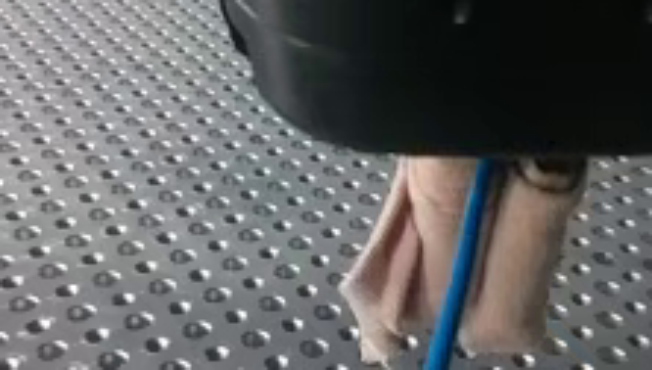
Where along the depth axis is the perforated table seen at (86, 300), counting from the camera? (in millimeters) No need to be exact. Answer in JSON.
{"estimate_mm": 317}
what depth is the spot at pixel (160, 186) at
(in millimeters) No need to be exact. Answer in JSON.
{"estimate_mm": 387}
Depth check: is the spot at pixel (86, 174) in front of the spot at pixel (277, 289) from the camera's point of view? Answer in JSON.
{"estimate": false}
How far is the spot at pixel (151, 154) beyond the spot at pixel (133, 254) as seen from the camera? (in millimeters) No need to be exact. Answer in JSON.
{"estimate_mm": 62}
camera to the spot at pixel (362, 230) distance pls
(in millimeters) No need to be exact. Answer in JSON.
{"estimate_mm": 359}
